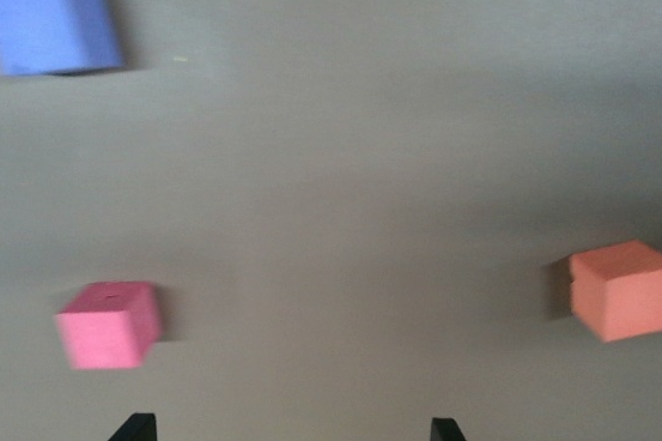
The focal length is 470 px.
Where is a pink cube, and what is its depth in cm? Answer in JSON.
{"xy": [111, 324], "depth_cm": 40.1}
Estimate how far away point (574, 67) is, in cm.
36.6
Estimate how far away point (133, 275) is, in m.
0.45
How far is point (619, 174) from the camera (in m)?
0.40
